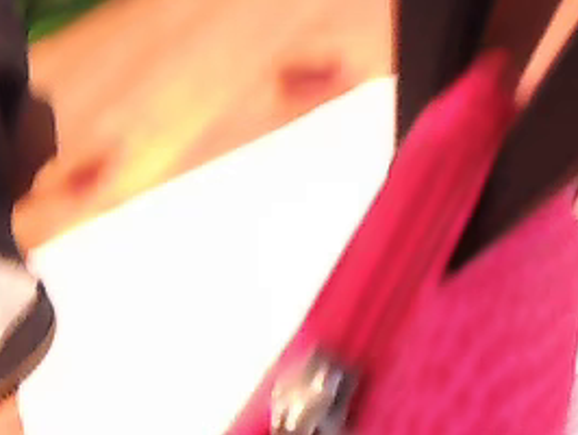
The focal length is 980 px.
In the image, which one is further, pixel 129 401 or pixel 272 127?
pixel 272 127

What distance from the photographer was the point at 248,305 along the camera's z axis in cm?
37.8

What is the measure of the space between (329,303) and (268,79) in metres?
0.324

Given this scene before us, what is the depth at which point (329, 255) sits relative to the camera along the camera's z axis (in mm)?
383

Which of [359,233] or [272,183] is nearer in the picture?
[359,233]

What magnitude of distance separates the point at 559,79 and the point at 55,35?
41.2 cm

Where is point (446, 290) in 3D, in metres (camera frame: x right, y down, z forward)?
(0.024, 0.011, 0.151)

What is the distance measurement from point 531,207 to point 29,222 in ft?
1.076

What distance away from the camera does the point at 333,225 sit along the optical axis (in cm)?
39.1

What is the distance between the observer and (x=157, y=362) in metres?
0.373

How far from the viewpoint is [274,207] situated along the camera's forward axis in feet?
1.324

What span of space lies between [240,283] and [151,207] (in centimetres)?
6.0

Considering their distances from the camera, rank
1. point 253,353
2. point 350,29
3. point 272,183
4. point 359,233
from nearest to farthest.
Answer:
point 359,233, point 253,353, point 272,183, point 350,29

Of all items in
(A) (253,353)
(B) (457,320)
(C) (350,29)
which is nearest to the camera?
(B) (457,320)

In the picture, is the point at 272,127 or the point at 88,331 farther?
the point at 272,127

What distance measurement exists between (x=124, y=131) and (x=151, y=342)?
0.374 ft

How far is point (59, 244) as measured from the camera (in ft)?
1.375

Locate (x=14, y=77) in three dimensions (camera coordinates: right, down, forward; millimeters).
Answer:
(-109, -55, 404)

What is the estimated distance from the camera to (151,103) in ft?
1.500

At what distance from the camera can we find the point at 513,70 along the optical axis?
0.144 metres

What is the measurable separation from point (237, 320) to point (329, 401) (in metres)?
0.246

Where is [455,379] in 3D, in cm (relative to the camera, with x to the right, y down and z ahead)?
(2.8, 2.7, 16.1)

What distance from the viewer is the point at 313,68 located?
0.446 meters
